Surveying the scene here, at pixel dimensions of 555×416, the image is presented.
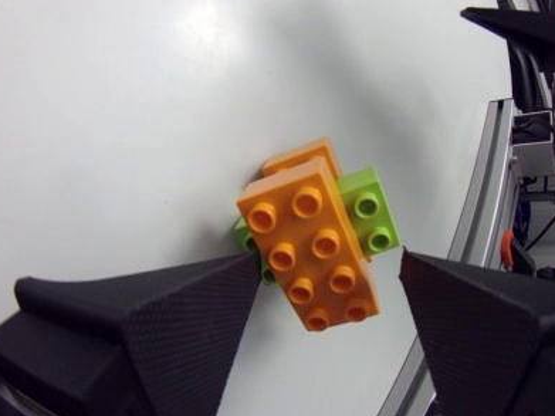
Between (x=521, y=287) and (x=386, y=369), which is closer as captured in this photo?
(x=521, y=287)

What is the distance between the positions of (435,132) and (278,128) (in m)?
0.176

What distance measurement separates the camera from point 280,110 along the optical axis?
16.3cm

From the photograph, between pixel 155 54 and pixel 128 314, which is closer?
pixel 128 314

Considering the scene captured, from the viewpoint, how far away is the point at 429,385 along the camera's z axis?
20.6 cm

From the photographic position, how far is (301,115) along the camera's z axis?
17.1 cm

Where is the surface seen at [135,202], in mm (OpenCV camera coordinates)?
(-58, -1, 122)

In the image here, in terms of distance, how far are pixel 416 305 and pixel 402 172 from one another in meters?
0.147

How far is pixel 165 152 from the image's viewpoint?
0.424 feet

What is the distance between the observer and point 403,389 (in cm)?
21.7

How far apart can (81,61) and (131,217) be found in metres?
0.067

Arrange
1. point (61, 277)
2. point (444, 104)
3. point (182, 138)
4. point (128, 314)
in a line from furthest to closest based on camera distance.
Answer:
point (444, 104), point (182, 138), point (61, 277), point (128, 314)

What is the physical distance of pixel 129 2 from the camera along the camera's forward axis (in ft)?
0.366

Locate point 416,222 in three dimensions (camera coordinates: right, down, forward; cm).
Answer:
(11.0, 1.3, 24.1)

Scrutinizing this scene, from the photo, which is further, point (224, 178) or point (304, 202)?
point (224, 178)

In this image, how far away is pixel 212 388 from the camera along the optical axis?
0.087 m

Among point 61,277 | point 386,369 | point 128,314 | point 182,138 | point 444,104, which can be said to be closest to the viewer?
point 128,314

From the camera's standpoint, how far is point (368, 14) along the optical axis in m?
0.206

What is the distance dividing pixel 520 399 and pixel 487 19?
0.156 m

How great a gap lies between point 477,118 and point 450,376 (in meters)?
0.365

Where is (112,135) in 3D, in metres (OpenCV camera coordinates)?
(-0.067, -0.027, 0.115)

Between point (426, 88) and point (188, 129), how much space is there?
0.223 m

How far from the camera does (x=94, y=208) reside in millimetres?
112
